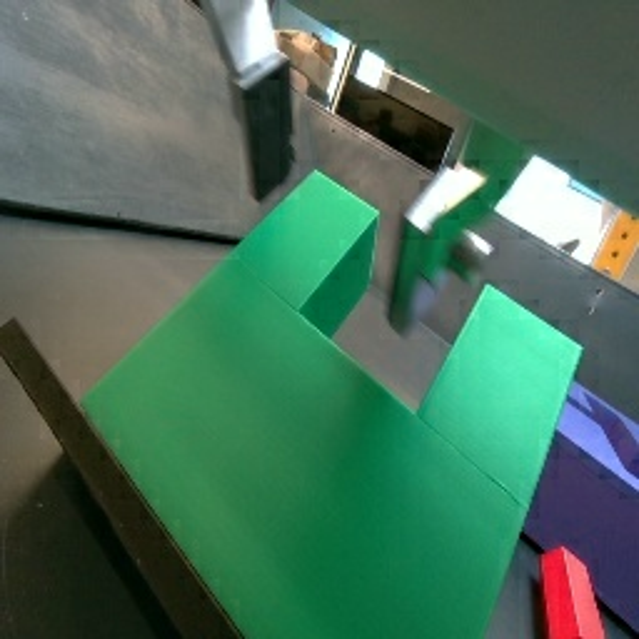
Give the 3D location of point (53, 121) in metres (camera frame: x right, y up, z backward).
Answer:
(-0.171, 0.098, -0.255)

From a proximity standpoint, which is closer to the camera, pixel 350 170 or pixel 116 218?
pixel 116 218

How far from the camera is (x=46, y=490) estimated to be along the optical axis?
11.5 centimetres

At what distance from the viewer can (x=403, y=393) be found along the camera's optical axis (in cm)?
31.6

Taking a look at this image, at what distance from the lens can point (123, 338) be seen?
0.191 meters

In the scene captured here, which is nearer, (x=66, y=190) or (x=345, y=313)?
(x=345, y=313)

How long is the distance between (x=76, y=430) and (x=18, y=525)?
1.54 inches

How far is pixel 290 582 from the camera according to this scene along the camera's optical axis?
8.9 cm

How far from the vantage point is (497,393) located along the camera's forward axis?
111 mm

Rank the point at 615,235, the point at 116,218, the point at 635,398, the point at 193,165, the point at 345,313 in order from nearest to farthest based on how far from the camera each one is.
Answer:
the point at 345,313
the point at 116,218
the point at 193,165
the point at 635,398
the point at 615,235

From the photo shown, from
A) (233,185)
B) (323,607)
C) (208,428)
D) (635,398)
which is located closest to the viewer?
(323,607)

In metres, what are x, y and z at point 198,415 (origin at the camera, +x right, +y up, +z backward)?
(-0.032, -0.021, -0.111)

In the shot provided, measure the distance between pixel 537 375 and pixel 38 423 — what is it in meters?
0.162

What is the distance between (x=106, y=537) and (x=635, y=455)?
36.8 cm

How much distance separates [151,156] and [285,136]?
218mm

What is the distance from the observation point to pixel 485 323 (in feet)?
0.409

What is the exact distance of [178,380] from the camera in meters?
0.116

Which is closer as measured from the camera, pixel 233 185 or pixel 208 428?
pixel 208 428

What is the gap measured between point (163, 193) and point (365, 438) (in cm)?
28.0

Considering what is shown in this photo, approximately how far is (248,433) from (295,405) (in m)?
0.014

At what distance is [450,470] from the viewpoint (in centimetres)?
10.0

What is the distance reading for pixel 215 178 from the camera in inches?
15.32

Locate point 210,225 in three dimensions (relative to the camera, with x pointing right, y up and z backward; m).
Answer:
(-0.096, 0.066, -0.368)
